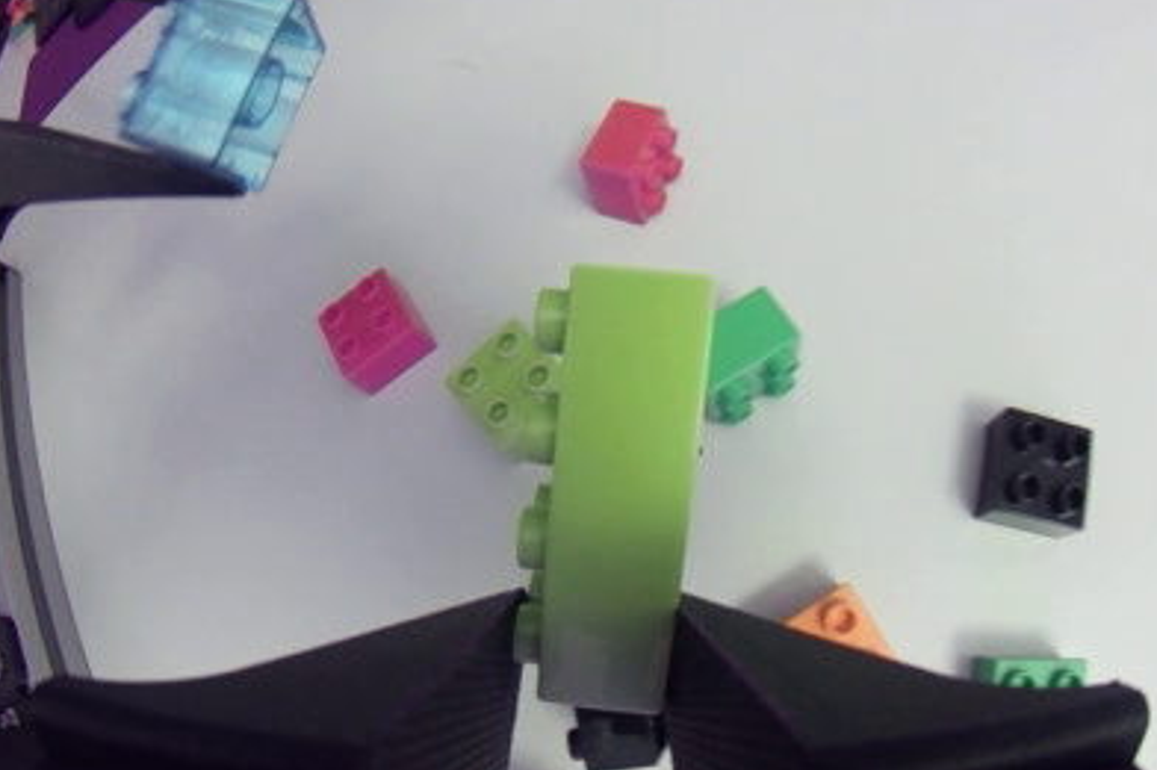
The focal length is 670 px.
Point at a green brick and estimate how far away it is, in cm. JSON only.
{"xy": [754, 331], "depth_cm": 18.0}
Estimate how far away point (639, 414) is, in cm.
9.7
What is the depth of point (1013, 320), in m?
0.195
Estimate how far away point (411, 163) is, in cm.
26.6
